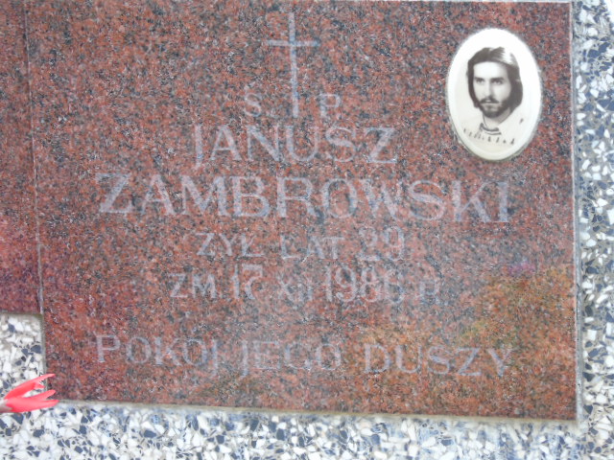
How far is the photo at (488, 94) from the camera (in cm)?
303.4
